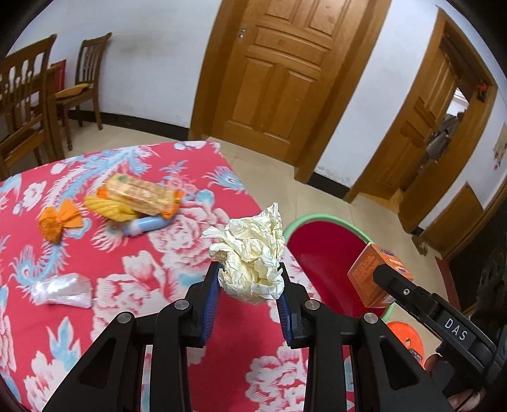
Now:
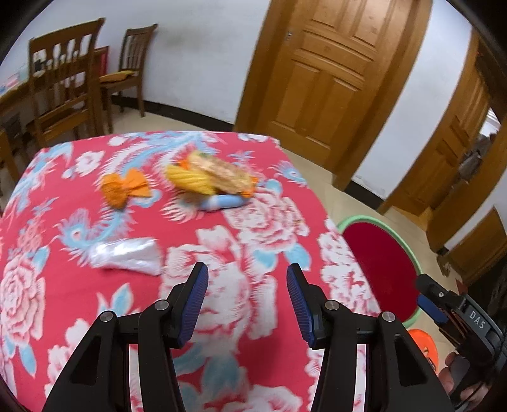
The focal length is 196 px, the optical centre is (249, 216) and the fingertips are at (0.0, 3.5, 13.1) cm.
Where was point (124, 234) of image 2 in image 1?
[61, 268]
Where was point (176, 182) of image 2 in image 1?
[96, 211]
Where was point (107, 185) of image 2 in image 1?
[43, 221]
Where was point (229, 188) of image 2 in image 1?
[148, 210]
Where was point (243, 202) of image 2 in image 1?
[167, 222]
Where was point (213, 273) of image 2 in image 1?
[138, 302]
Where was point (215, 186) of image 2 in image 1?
[134, 210]
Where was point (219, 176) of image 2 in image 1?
[135, 200]
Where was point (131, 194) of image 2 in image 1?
[65, 226]
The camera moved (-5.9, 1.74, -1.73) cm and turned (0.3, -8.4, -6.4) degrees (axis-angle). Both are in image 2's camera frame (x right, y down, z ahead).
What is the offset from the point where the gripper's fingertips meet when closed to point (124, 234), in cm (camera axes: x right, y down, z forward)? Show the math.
Same point in image 1: (61, 268)
Lens distortion: too large to triangulate
Estimated depth ≈ 19.0 cm
Right of the camera ≈ -14.1 cm
Down from the camera ≈ 1.9 cm
Offset = (right, down, depth) - fingertips = (-14.1, 1.9, 19.0) - (0.0, 3.5, 13.1) = (-14.1, -1.6, 5.9) cm
Would closing now pinch that exact spot? no
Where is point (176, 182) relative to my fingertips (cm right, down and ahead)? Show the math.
Same point in image 1: (96, 211)
Lens distortion: too large to triangulate
Estimated depth ≈ 19.9 cm
Right of the camera ≈ -7.9 cm
Down from the camera ≈ -3.8 cm
Offset = (right, down, depth) - fingertips = (-7.9, -3.8, 19.9) - (0.0, 3.5, 13.1) = (-7.9, -7.3, 6.8) cm
Would closing now pinch that exact spot? no
